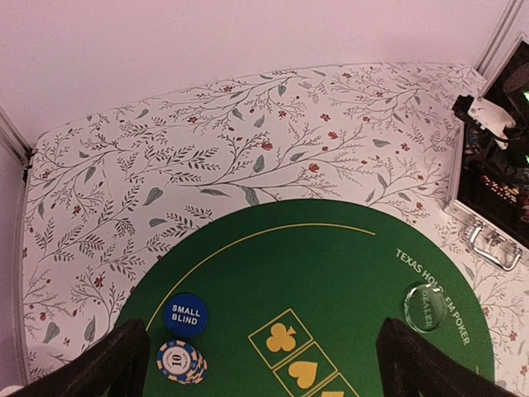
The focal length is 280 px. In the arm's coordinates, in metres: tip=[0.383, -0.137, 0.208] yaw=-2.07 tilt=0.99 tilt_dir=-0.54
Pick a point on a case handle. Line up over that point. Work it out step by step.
Case handle: pixel (478, 227)
Going straight down, the gripper lands at: (251, 345)
Offset right in the image ≈ 0.321 m
Offset up in the image ≈ 0.126 m
Image right, in the arm's axes = (cos(yaw), sin(yaw)) = (cos(-2.07), sin(-2.07)) = (-0.479, -0.878)
Image up, in the arm's axes = (-sin(yaw), cos(yaw)) = (0.878, -0.479)
Move = offset right × image right + offset up × image up = 0.321 × (-0.479, -0.878) + 0.126 × (0.878, -0.479) = (-0.043, -0.342) m
Target = tip + move = (0.383, -0.137) + (-0.043, -0.342) = (0.340, -0.479) m
Distance to move = √((-0.043)² + (-0.342)²) = 0.345 m
Lined up to begin with (within 0.02 m)? 0.345 ≥ 0.02, so no
